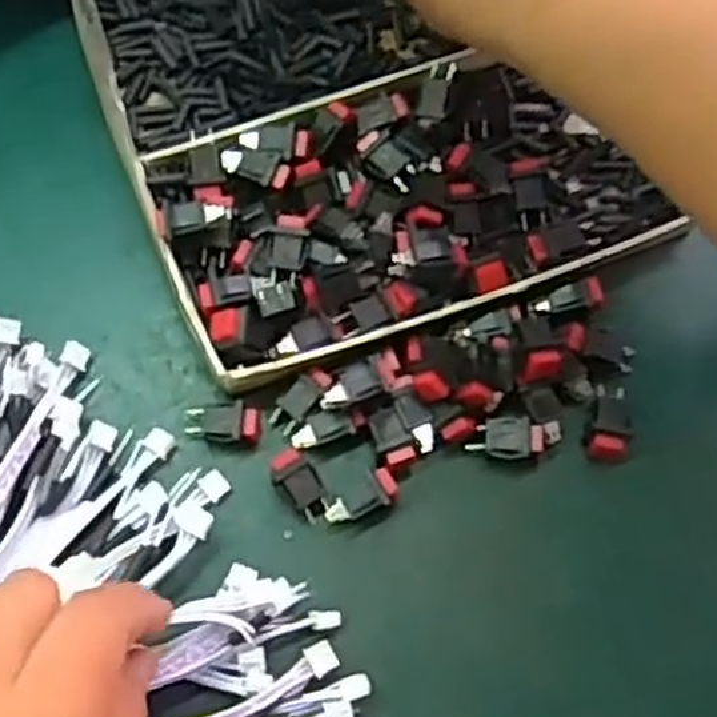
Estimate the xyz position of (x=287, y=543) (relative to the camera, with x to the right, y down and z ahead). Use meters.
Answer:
(-0.025, 0.063, 0.337)

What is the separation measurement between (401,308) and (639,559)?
116 millimetres

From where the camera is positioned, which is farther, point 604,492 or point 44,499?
point 604,492

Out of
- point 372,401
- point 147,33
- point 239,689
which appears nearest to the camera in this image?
point 239,689

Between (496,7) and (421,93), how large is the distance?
0.062m

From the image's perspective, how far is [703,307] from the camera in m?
0.367

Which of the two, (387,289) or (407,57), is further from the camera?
(407,57)

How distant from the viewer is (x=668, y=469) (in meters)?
0.357

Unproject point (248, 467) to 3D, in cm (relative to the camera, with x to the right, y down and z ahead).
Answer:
(-3.9, 3.8, 34.5)

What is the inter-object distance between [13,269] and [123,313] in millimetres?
47

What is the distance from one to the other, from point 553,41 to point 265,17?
0.124m

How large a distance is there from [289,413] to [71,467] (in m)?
0.077

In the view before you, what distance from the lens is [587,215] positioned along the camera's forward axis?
37.3 cm

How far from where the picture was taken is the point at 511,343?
1.156 feet

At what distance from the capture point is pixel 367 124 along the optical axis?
1.221 feet

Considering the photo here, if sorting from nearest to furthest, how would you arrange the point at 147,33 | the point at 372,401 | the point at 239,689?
the point at 239,689 → the point at 372,401 → the point at 147,33

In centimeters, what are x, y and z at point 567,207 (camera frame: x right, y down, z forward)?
(7.5, -5.6, 37.7)

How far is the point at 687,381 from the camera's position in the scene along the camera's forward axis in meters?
0.362

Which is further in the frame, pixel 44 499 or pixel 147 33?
pixel 147 33

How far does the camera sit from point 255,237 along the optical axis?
347 millimetres

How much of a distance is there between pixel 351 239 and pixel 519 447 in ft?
0.299

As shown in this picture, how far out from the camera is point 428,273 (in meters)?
0.345

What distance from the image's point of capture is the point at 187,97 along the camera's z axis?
0.371m
